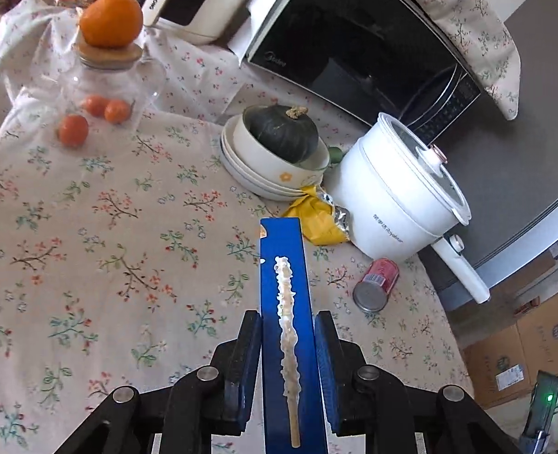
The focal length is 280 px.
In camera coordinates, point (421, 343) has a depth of 418 mm.
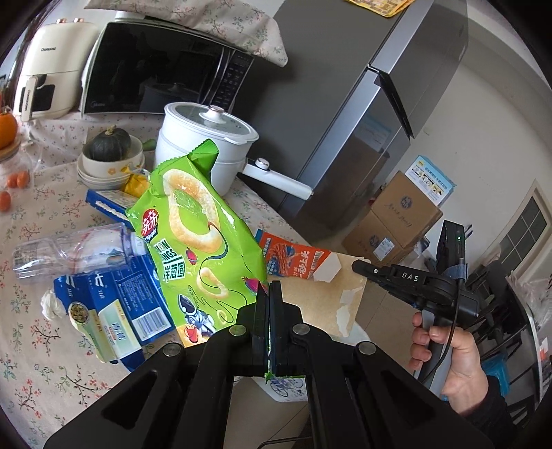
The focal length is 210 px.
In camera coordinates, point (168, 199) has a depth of 136 mm.
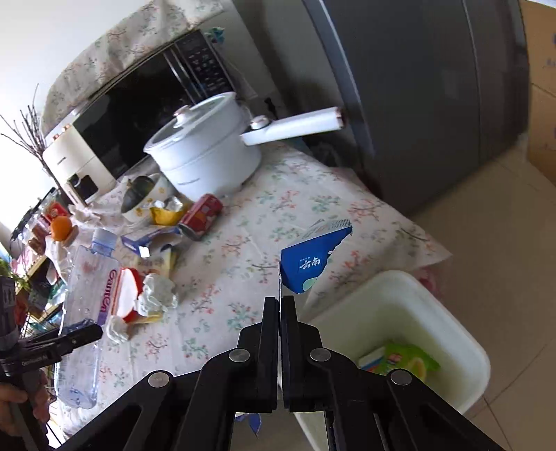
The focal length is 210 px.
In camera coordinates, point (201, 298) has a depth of 352 mm.
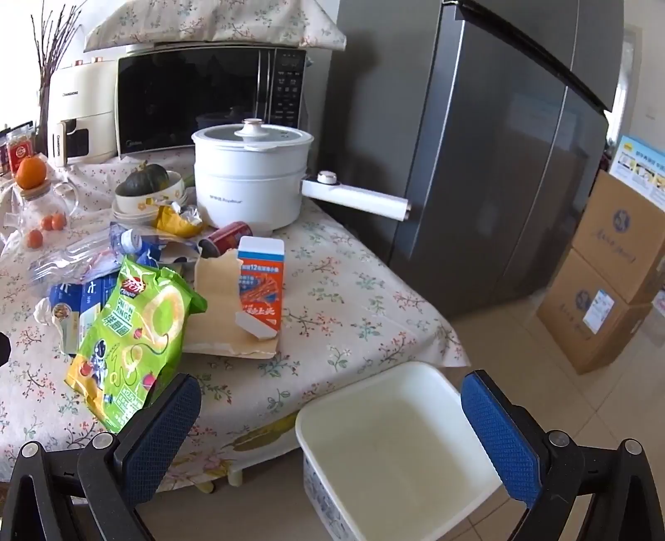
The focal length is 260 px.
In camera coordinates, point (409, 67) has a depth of 494 mm.
